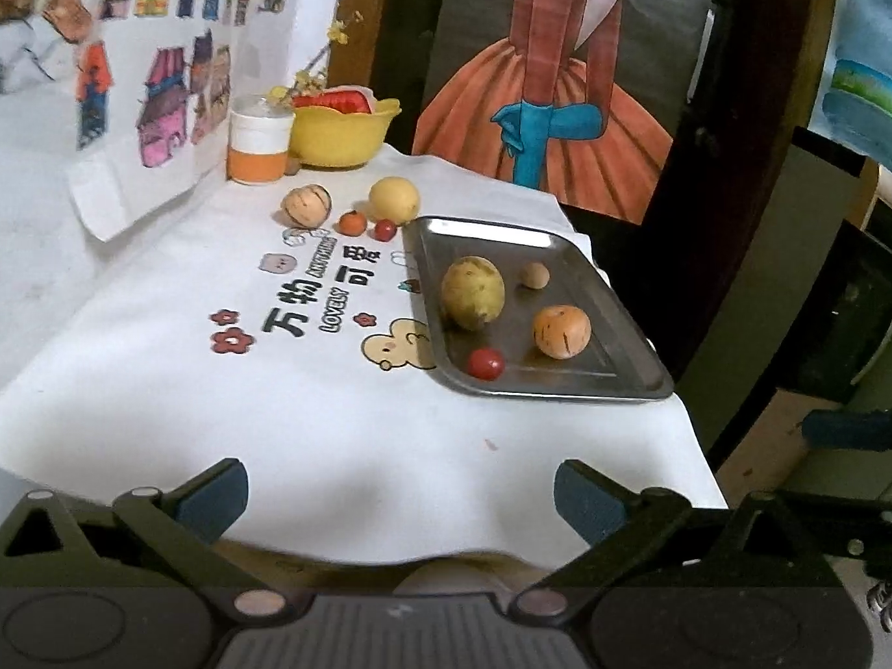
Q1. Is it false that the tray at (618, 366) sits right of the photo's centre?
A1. no

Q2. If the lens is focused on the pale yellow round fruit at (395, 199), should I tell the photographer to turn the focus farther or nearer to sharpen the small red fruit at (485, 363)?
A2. nearer

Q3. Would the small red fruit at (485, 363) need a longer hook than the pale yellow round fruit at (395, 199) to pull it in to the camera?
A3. no

